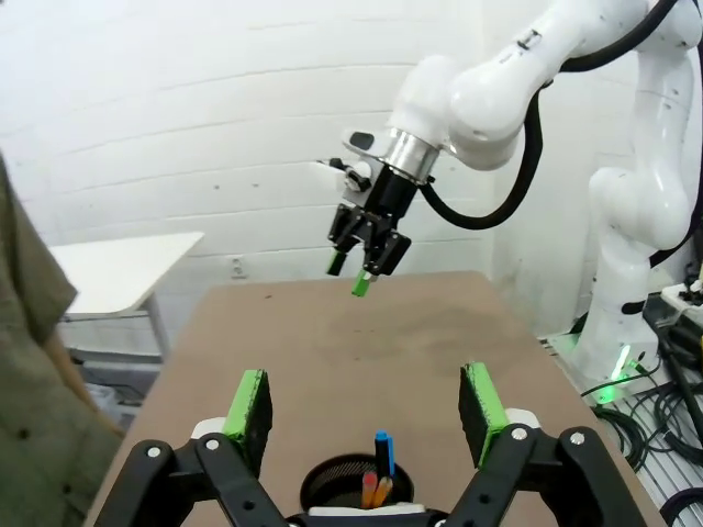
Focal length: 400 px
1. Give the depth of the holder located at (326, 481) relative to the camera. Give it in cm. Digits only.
27.8
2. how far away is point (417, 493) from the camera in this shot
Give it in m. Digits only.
0.347
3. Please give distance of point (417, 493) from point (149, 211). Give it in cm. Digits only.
175.8
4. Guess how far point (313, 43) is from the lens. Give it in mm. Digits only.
1452
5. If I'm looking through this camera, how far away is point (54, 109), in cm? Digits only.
146.6
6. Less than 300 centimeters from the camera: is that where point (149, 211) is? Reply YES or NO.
YES
